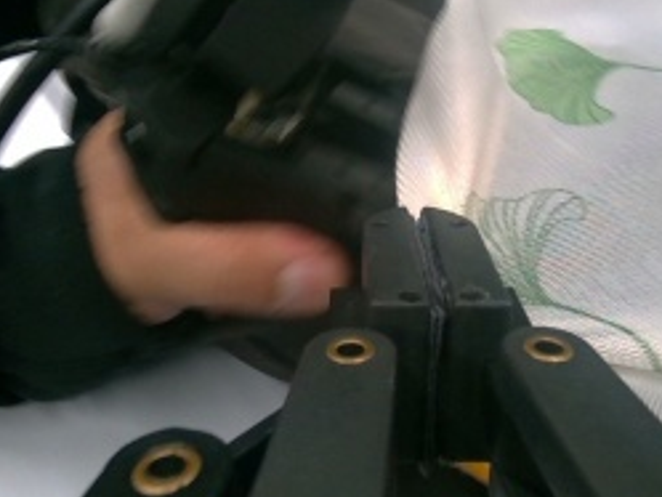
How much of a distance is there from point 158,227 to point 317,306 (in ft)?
0.156

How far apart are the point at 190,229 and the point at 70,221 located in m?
0.041

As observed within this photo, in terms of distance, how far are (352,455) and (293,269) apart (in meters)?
0.092

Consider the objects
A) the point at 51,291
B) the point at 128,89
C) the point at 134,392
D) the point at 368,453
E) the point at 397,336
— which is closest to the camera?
the point at 368,453

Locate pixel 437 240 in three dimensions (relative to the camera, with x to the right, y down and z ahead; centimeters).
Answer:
(1.7, -0.1, 9.3)

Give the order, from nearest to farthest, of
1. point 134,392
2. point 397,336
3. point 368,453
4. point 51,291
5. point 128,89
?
point 368,453, point 397,336, point 128,89, point 51,291, point 134,392

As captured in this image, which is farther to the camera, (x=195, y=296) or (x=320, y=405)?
(x=195, y=296)

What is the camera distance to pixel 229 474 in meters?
0.060

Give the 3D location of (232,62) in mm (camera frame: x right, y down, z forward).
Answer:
(-23, -43, 133)

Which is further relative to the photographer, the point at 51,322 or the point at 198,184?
the point at 51,322

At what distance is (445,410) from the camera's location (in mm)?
81

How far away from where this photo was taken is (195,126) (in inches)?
5.52

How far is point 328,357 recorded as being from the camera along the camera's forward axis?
0.227 ft

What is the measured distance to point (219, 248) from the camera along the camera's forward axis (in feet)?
0.493

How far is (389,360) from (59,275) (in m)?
0.136

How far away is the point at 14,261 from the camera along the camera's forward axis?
0.178m

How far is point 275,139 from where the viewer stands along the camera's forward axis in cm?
14.4

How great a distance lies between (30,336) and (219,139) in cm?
9.5

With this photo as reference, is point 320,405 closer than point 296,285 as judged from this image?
Yes

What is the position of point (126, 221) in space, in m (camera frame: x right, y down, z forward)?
(-0.055, -0.007, 0.159)

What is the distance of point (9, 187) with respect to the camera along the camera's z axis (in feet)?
0.584

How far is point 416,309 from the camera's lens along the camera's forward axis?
0.077 meters

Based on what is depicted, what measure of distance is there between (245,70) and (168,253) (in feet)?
0.172
